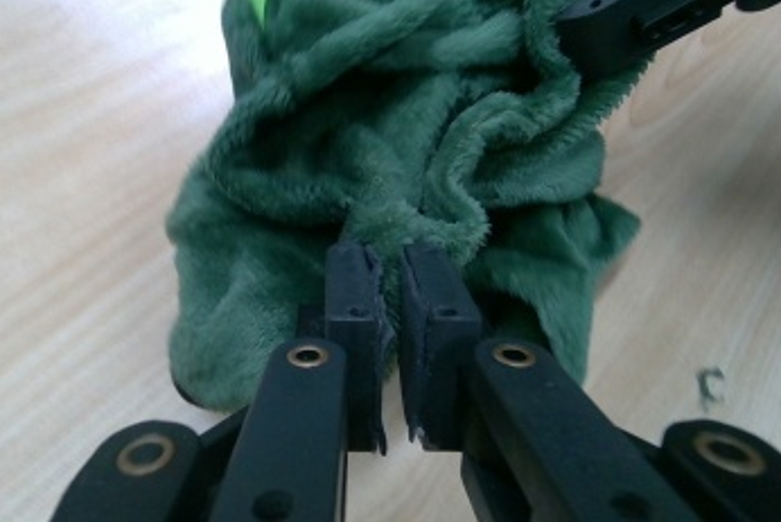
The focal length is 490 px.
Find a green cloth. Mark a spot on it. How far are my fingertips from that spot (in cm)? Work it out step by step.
Where the fingertips would meet: pixel (373, 283), depth ≈ 11.4 cm
Green cloth: pixel (409, 134), depth ≈ 12.9 cm
Forward = object depth − fingertip depth = 12.9 − 11.4 = 1.5 cm
Right of the fingertips ≈ 1.1 cm
Down from the fingertips ≈ -3.8 cm
Straight-line distance = √(forward² + right² + down²) = √(1.5² + 1.1² + (-3.8)²) = 4.2 cm
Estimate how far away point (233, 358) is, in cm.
11.2
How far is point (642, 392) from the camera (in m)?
0.17
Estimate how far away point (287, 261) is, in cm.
12.1
